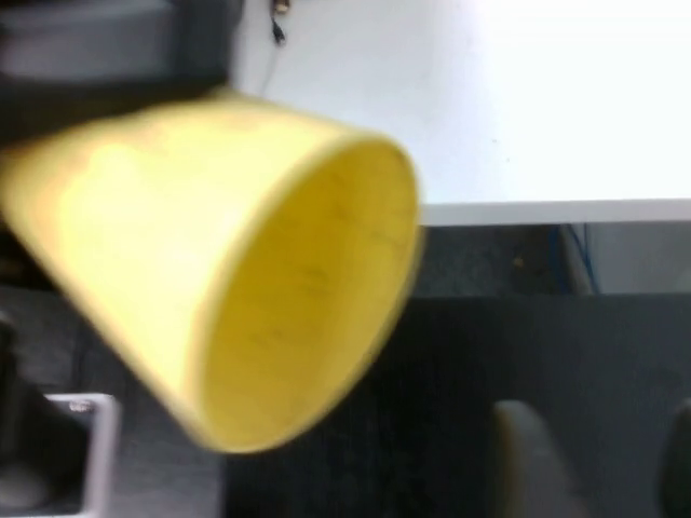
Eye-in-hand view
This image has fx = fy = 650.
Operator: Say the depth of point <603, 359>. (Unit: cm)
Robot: About 58.2 cm.
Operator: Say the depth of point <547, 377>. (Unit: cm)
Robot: About 57.2 cm.
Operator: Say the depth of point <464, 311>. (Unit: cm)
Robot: About 60.8 cm.
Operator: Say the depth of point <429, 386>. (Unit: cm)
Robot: About 56.6 cm.
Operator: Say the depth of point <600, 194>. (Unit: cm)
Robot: About 60.0 cm.
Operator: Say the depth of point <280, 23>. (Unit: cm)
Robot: About 73.8 cm.
